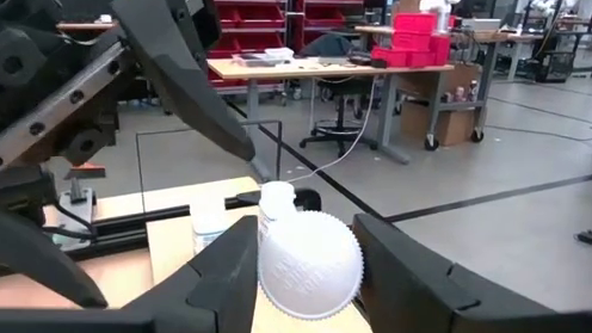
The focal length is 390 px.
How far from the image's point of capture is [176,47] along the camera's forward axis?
0.144 meters

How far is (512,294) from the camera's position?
0.065 m

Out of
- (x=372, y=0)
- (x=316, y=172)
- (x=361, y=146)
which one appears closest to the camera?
(x=316, y=172)

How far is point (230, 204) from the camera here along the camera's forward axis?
65.3 centimetres

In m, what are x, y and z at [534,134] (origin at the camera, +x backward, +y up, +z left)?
(-3.983, 0.320, -2.346)

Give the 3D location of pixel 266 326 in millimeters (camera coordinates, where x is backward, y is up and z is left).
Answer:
(-376, -156, 29)

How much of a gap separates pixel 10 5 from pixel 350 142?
11.116ft

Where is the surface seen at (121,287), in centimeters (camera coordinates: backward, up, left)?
(-47.3, -15.3, 22.2)

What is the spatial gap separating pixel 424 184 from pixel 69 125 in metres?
2.843

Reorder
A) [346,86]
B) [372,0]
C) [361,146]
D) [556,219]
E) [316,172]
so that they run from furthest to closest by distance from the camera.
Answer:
[372,0] → [361,146] → [346,86] → [316,172] → [556,219]

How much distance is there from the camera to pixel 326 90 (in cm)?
324.8

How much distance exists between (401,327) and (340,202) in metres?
2.471

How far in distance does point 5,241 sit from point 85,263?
45.7cm

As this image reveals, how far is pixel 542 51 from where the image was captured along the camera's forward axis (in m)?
5.726

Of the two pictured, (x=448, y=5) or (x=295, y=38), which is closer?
(x=448, y=5)

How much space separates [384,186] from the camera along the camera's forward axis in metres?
2.751

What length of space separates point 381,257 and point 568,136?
465.6cm

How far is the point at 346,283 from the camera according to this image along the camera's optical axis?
0.094m

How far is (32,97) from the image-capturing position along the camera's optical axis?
0.144 meters

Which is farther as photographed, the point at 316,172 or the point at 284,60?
the point at 316,172

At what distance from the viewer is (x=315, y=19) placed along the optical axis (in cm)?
470.7

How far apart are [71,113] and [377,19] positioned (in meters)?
4.842

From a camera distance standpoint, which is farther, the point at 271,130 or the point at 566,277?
the point at 271,130
